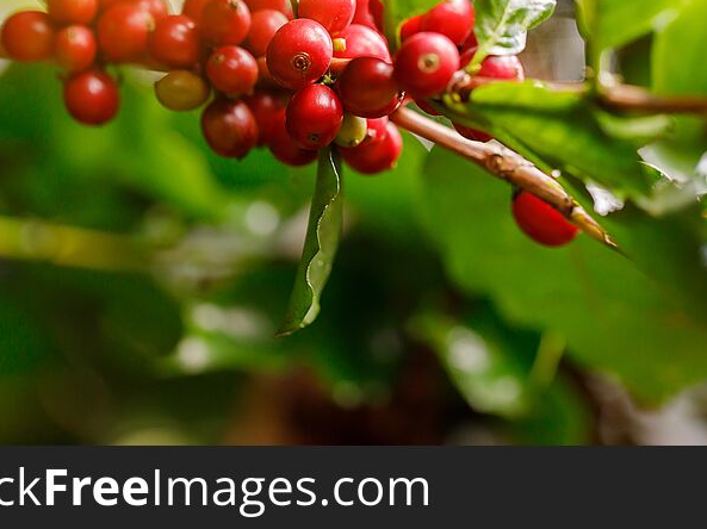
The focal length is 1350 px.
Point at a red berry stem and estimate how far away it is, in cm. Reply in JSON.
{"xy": [502, 169], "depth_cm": 27.9}
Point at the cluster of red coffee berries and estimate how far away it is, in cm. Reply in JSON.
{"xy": [264, 66], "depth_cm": 28.4}
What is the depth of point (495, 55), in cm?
27.1
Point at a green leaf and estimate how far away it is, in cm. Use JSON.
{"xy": [570, 287], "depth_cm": 37.6}
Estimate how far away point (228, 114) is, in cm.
28.0
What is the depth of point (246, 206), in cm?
47.6
